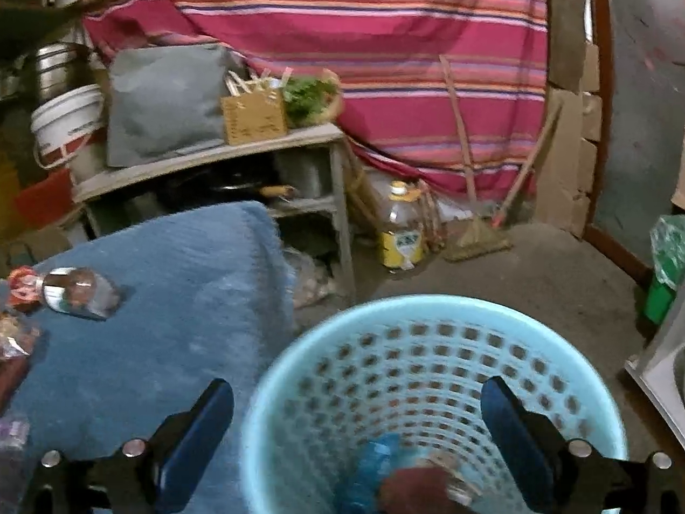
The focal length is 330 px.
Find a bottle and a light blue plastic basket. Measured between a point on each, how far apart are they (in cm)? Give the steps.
Bottle: pixel (403, 227), depth ≈ 111.6 cm
Light blue plastic basket: pixel (406, 365), depth ≈ 30.9 cm
Offset in the image plane ≈ 29.8 cm
Depth offset = 111.6 − 30.9 = 80.7 cm
Distance = √(offset in the image plane² + depth offset²) = √(29.8² + 80.7²) = 86.0 cm
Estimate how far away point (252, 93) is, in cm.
69.2
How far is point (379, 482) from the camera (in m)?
0.298
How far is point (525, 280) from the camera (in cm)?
113.9
